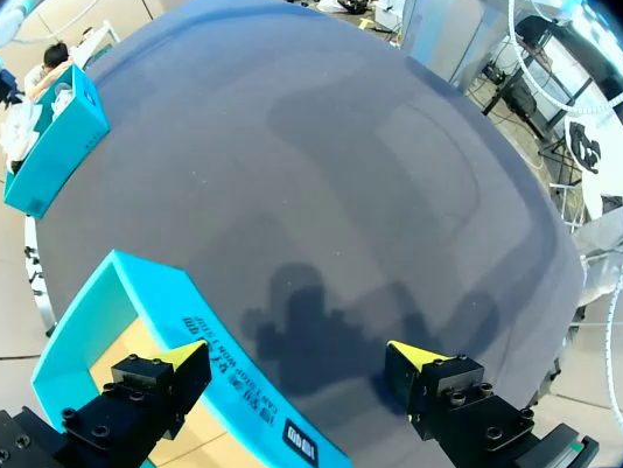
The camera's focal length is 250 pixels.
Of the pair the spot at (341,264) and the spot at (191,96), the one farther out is the spot at (191,96).
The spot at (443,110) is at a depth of 15.5 in.
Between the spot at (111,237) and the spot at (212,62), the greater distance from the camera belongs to the spot at (212,62).
